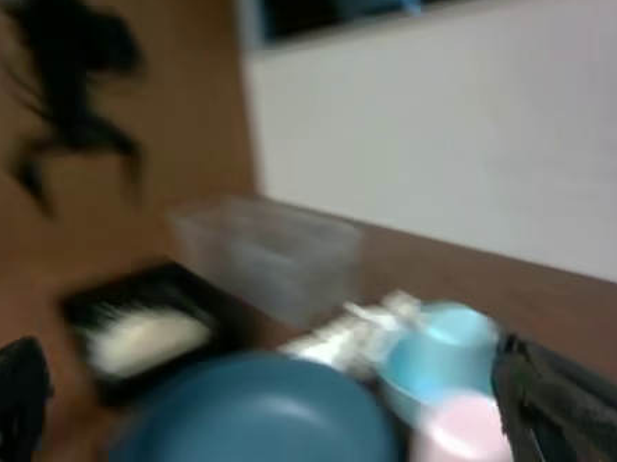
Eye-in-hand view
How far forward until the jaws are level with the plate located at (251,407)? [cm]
about 22.5 centimetres
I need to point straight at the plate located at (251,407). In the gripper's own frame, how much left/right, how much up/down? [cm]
left by 1.0 centimetres, down by 26.1 centimetres
